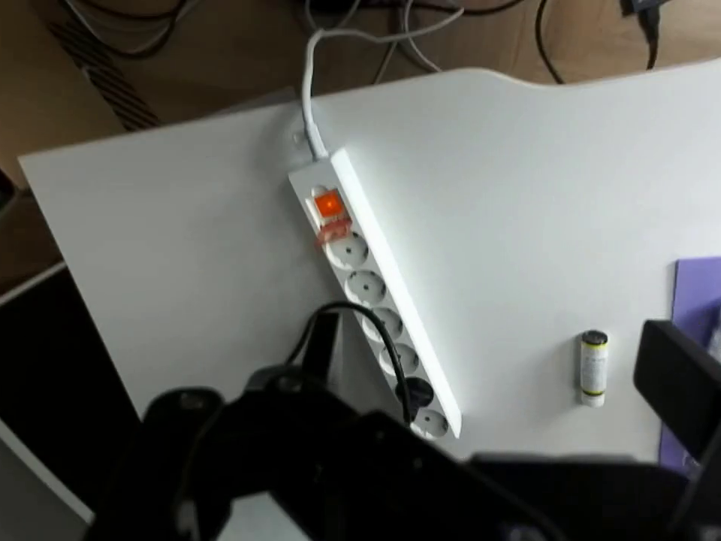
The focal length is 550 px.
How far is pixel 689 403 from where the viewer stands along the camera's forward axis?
5.04 inches

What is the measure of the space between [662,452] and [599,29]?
2.550ft

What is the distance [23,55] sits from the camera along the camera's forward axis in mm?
1083

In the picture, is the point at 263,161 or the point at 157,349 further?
the point at 157,349

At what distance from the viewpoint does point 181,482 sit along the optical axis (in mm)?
88

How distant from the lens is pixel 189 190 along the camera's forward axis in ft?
1.888

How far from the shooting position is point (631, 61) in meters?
0.999

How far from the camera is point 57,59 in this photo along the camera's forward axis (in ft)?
3.792

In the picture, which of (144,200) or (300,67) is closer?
(144,200)

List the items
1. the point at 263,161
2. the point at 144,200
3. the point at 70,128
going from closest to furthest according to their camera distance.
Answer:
the point at 263,161
the point at 144,200
the point at 70,128

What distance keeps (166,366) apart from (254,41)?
785mm

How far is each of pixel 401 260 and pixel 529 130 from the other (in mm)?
170

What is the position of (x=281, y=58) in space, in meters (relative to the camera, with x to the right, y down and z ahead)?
(-0.168, -0.451, 1.187)

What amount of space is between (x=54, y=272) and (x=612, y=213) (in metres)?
1.213

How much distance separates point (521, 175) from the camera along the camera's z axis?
1.580 feet

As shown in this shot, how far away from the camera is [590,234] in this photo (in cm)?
48.8

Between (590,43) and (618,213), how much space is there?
0.679 m

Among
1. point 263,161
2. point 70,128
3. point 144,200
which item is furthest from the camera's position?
point 70,128

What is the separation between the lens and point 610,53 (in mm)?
1003

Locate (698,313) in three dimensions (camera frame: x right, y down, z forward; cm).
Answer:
(31.2, 4.0, 49.3)

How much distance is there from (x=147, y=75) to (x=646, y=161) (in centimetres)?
114.1

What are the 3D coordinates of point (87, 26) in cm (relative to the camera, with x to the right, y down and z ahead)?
(-60.2, -54.0, 125.6)

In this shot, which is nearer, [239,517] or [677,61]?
[239,517]
